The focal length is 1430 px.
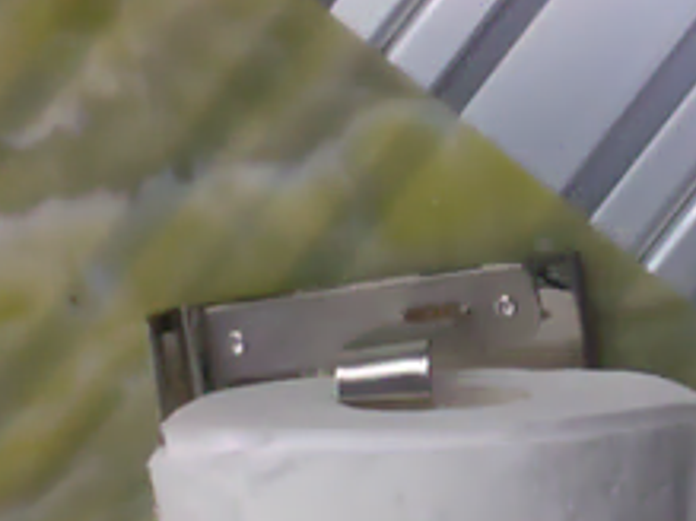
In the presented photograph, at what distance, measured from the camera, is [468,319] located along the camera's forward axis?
12.94 inches

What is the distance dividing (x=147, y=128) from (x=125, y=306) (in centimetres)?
4.2

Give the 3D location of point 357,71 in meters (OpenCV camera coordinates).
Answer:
(0.002, -0.044, 0.337)

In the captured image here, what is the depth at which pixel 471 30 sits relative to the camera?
334mm

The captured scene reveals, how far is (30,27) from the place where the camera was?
13.55 inches

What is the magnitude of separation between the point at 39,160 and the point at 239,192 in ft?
0.157

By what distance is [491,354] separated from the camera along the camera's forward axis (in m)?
0.329

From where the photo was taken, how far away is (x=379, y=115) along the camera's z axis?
0.337 m

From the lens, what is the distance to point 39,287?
348 millimetres

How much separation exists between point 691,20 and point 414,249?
8.4cm

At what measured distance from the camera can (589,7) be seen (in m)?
0.332

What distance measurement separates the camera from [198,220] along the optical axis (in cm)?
34.3

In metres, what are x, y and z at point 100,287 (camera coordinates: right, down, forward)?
(-0.058, 0.006, 0.347)

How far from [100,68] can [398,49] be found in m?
0.070

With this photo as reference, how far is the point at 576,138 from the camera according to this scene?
0.334 metres

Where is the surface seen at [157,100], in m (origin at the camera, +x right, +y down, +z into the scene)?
(-0.045, -0.038, 0.342)

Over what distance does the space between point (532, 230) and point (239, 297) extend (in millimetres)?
71

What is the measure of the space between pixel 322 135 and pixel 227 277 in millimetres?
41
